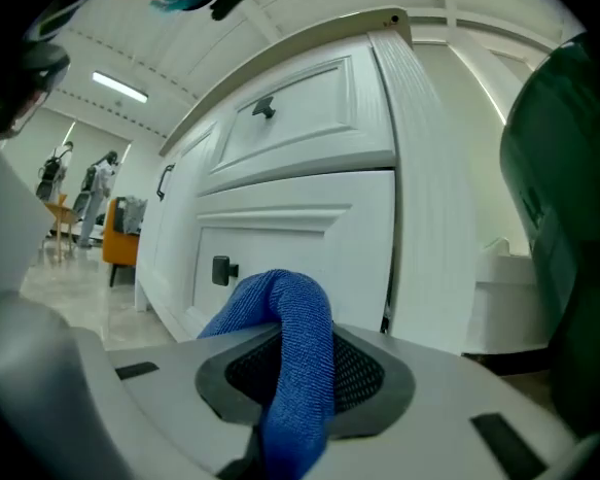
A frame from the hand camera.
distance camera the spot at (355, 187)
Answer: Maybe 106 mm.
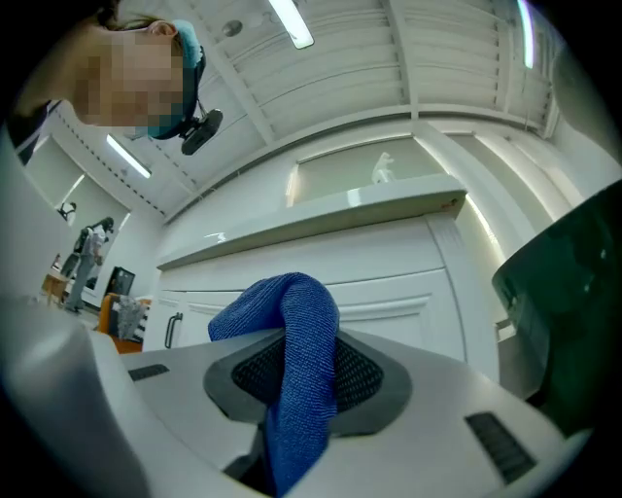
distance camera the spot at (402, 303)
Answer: Maybe 161 mm.
